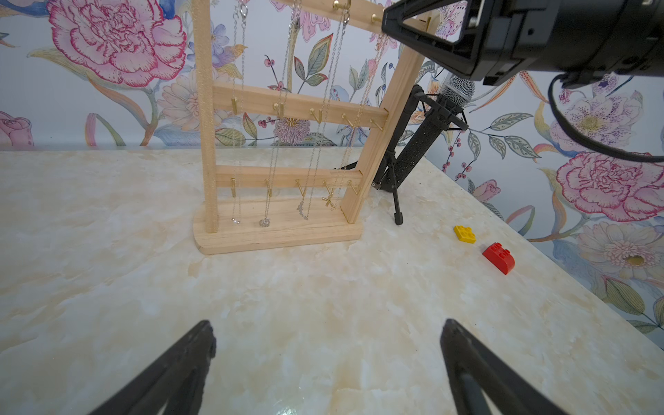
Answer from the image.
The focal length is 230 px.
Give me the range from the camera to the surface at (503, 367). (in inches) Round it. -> 3 inches
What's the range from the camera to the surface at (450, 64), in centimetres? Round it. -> 15 centimetres
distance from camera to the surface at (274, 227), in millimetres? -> 337 millimetres
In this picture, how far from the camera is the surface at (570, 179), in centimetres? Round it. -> 51 centimetres
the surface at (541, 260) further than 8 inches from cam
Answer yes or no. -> yes
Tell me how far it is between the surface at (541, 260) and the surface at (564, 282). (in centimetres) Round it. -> 5 centimetres
